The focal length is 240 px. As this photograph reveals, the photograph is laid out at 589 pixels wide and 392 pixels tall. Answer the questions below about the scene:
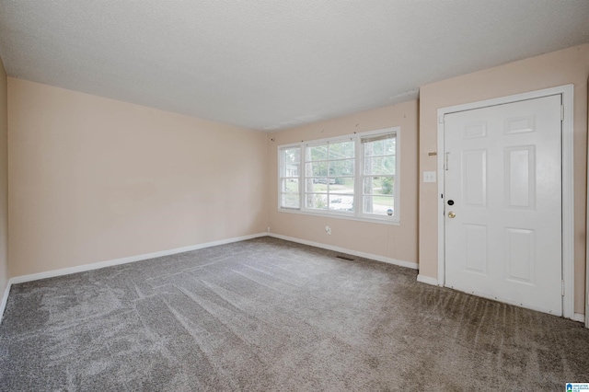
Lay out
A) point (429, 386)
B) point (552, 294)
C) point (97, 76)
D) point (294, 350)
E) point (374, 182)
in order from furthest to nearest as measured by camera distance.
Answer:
1. point (374, 182)
2. point (97, 76)
3. point (552, 294)
4. point (294, 350)
5. point (429, 386)

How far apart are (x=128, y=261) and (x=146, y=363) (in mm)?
2827

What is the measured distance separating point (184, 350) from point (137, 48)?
279cm

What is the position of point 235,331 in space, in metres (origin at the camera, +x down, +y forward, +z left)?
(1.21, 2.16, 0.53)

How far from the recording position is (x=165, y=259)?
4.19 meters

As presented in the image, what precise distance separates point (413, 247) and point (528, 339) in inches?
71.4

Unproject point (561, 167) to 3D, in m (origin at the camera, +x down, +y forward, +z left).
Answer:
(-0.29, 2.41, -2.66)

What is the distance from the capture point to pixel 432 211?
3.24 m

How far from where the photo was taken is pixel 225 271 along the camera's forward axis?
3.66 meters

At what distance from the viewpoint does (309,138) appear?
5336 millimetres

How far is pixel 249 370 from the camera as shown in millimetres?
1707

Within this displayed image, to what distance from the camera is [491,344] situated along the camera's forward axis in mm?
1985

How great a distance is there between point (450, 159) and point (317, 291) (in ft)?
7.75

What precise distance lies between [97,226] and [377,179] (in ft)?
15.3

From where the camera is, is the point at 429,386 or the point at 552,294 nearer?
the point at 429,386

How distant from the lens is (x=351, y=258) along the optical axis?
14.3 feet

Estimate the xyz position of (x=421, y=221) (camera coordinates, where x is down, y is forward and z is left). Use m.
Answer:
(0.35, 3.34, -1.75)

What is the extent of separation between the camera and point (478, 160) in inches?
113

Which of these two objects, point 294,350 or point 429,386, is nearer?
point 429,386

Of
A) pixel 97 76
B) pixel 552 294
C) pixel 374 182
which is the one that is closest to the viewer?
pixel 552 294

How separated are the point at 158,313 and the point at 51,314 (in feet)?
3.49

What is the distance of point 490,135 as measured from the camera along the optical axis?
279 centimetres
